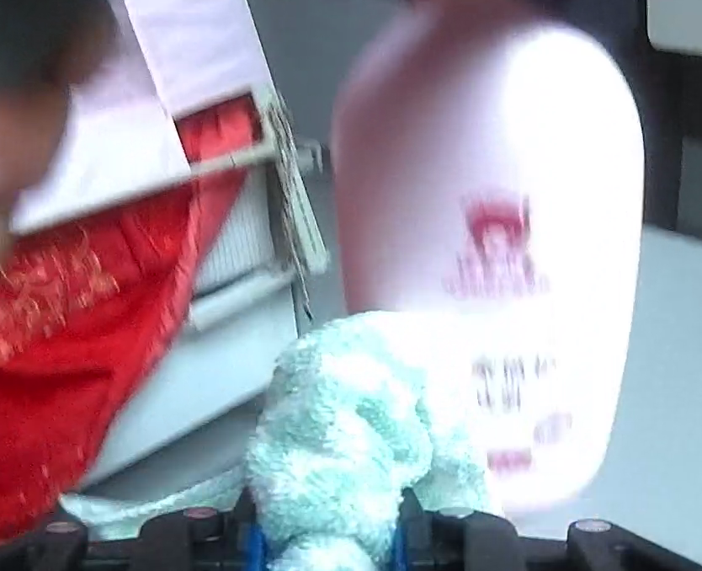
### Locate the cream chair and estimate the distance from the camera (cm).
No cream chair in view, so I can't say.

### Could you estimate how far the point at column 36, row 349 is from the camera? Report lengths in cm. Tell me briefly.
That's 61.6 centimetres.

